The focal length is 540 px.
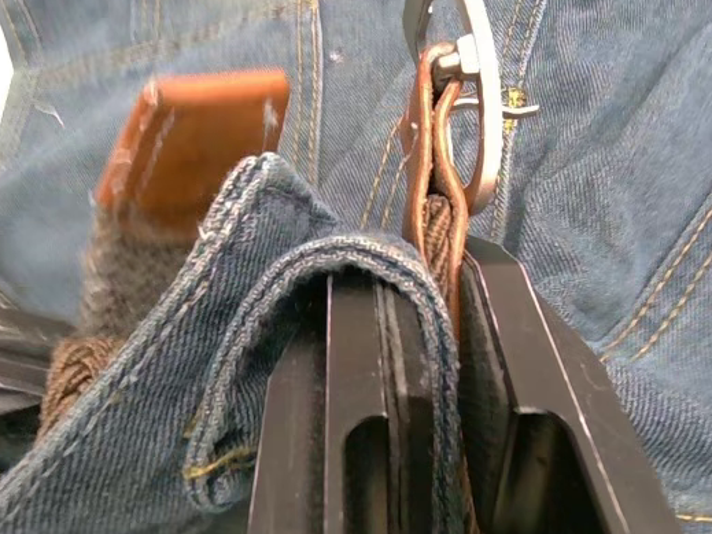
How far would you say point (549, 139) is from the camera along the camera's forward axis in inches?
6.43

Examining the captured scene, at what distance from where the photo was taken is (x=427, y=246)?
3.08 inches

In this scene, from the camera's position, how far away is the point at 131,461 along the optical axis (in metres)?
0.08

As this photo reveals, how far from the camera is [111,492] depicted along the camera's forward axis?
0.08 metres

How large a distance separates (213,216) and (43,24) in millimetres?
271

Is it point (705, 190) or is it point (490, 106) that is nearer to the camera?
point (490, 106)

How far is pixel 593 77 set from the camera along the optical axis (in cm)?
16.9

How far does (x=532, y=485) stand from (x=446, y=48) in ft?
0.22

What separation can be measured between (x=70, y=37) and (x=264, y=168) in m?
0.26

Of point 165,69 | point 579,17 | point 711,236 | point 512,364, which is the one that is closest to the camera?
point 512,364

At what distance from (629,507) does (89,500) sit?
0.233 ft

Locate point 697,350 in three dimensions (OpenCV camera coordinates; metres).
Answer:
(0.084, 0.021, 0.129)

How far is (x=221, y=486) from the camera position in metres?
0.08

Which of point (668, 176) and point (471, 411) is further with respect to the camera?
point (668, 176)

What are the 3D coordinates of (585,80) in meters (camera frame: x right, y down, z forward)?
(0.075, -0.061, 0.169)

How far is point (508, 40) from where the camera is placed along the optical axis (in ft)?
0.60

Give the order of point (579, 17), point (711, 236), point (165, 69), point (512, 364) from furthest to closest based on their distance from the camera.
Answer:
point (165, 69) → point (579, 17) → point (711, 236) → point (512, 364)

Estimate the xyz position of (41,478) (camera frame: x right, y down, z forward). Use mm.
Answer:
(-43, 29, 74)

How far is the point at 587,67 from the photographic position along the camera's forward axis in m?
0.17

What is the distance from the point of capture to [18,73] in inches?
10.82

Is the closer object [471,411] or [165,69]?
[471,411]
